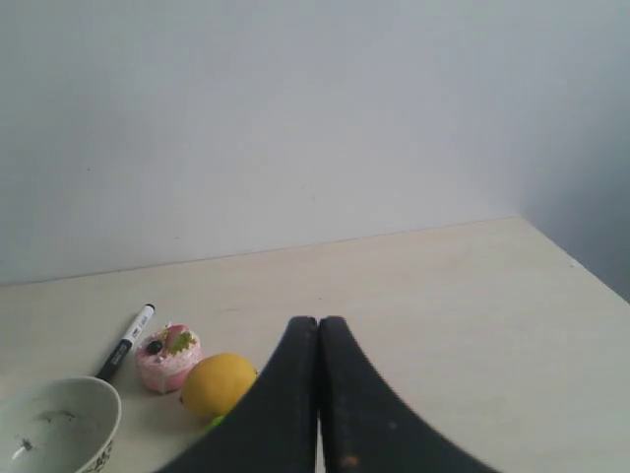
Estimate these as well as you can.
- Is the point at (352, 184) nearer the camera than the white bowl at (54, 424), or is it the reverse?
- The white bowl at (54, 424).
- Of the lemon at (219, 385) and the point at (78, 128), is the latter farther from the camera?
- Yes.
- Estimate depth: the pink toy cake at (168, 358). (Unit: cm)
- About 49 centimeters.
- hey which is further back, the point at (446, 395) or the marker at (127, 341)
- The marker at (127, 341).
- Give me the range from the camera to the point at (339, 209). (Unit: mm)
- About 730 millimeters.
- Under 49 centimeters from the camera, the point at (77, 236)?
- No.
